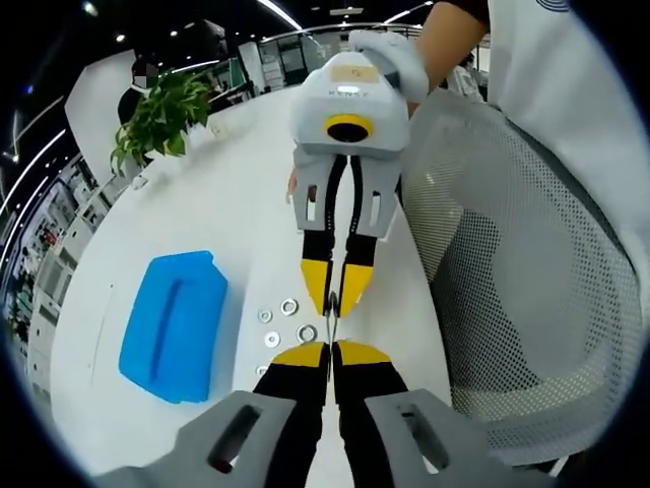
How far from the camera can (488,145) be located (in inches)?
6.98

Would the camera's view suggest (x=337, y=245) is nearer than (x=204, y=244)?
Yes

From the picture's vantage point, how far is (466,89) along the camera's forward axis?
4.160 feet

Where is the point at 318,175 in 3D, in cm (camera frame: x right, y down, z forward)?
(-0.7, -5.2, 15.3)

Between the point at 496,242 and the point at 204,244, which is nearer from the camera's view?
the point at 496,242

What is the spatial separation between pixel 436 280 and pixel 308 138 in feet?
0.658

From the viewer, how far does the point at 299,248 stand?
0.866 feet

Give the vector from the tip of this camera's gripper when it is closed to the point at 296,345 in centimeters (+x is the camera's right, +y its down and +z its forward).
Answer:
(-3.4, 3.6, 7.1)

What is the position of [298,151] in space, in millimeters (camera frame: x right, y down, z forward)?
(-23, -70, 149)

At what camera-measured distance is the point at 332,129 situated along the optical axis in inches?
4.09

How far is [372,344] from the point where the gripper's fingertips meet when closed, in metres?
0.077

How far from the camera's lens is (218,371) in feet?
0.570

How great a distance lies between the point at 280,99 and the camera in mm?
1035

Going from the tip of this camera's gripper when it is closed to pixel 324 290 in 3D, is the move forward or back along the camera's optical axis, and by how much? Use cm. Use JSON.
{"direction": "forward", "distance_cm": 4.6}

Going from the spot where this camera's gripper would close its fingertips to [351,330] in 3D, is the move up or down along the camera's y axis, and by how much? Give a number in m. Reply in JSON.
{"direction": "down", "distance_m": 0.021}

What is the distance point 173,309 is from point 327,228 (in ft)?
0.799

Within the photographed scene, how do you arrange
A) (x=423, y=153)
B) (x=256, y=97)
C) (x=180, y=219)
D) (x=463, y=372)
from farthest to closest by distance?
(x=256, y=97), (x=180, y=219), (x=423, y=153), (x=463, y=372)

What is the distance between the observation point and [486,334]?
0.484 feet

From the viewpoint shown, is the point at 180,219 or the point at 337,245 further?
the point at 180,219

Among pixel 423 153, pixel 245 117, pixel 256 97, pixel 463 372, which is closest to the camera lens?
pixel 463 372

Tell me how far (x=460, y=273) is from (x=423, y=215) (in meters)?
0.103

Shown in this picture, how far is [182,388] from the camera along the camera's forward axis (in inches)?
6.09

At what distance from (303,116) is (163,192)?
0.639 m

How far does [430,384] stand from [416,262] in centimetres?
13.0

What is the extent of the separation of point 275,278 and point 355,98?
20.4 cm

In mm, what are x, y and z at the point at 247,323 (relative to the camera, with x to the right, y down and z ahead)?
(-87, 84, 208)

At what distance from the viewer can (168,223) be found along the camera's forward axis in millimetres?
371
